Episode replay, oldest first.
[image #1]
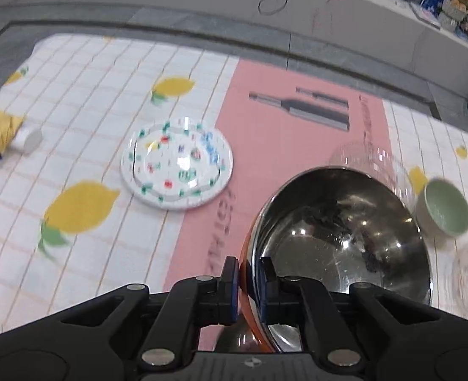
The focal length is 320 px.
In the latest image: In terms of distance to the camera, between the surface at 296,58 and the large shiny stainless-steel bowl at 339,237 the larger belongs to the surface at 296,58.
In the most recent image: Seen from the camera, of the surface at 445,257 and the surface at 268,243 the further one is the surface at 445,257.
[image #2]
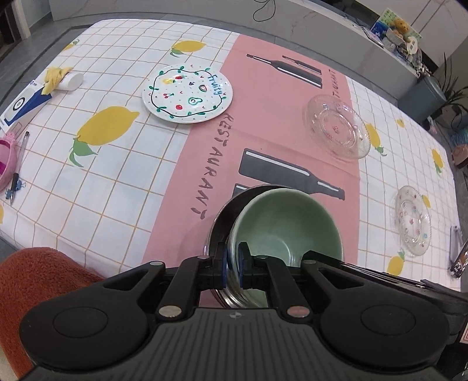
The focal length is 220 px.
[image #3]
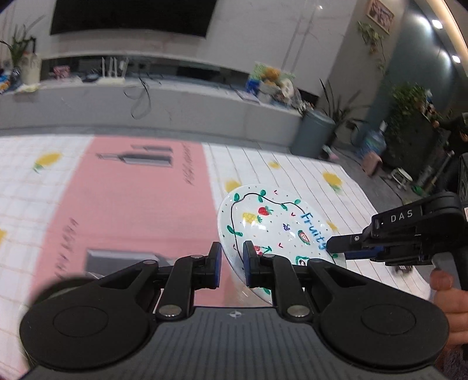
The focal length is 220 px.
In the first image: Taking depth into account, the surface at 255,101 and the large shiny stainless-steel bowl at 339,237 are 35.0 centimetres apart.
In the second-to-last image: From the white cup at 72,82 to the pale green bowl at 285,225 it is 41.6 centimetres.
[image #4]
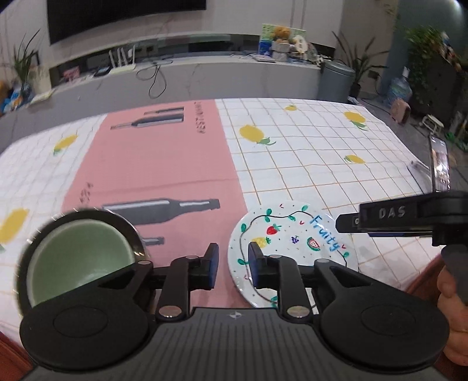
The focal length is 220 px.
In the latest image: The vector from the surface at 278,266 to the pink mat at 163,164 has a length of 29.7 centimetres.
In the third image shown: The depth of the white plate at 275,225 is 20.4 centimetres.
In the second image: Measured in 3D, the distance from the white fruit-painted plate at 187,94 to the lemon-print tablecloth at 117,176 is 16.9 centimetres.
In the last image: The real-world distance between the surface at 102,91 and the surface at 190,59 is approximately 66.6 centimetres.
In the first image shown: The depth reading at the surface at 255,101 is 49.8 centimetres.
